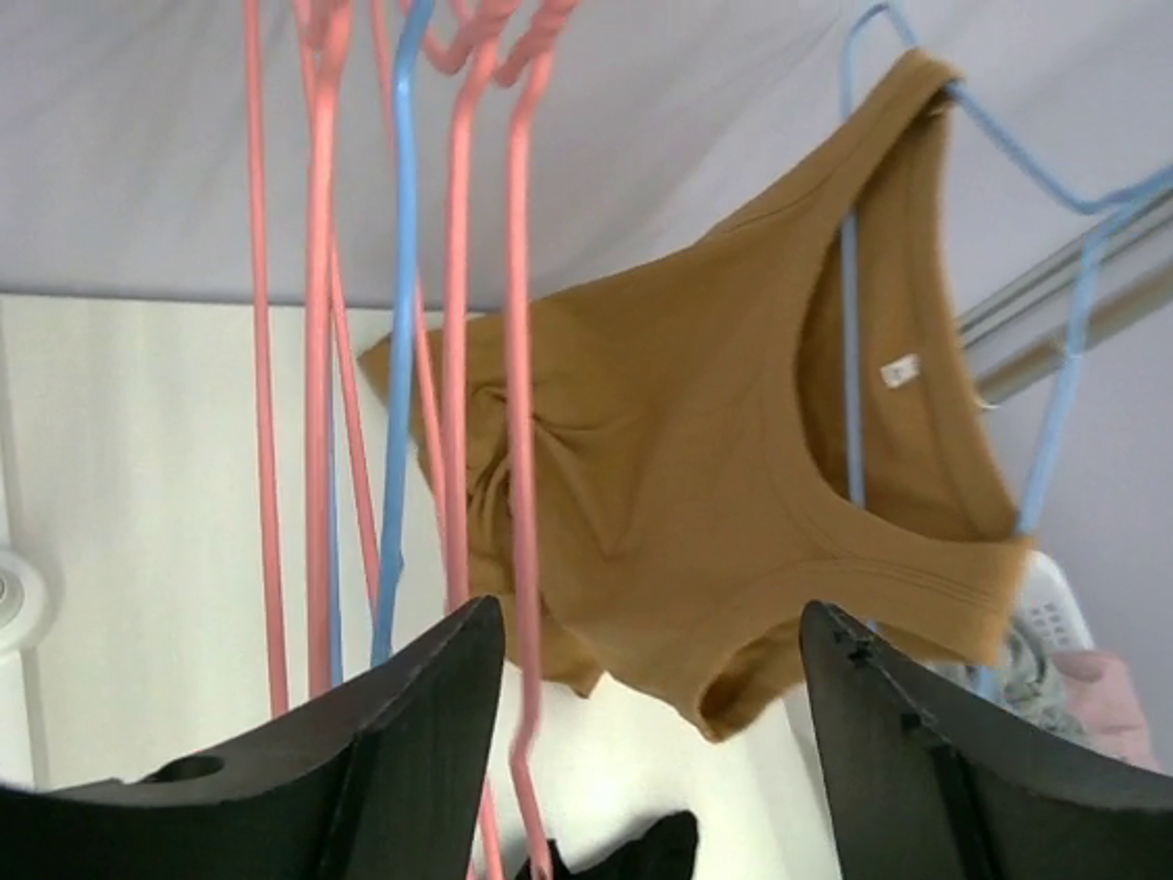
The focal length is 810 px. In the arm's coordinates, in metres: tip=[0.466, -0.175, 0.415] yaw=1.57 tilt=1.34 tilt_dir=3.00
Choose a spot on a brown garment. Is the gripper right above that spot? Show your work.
Brown garment: at (699, 519)
Spot straight below the gripper: (315, 791)
Offset right in the picture: about 0.154 m
Offset up in the picture: about 0.142 m
Picture right, in the arm's axes = (cos(yaw), sin(yaw)) = (cos(1.57), sin(1.57)) = (0.001, 1.000)
Picture up, in the arm's axes = (-sin(yaw), cos(yaw)) = (-1.000, 0.001)
Move = offset right * picture right + offset up * picture up = 0.154 * (0.001, 1.000) + 0.142 * (-1.000, 0.001) = (-0.142, 0.154) m
Goal = tip + move = (0.466, -0.175) + (-0.142, 0.154) = (0.324, -0.021) m
Distance to move = sqrt((-0.142)^2 + 0.154^2) = 0.209 m
Lined up (within 0.02 m)? 0.209 >= 0.02, so no
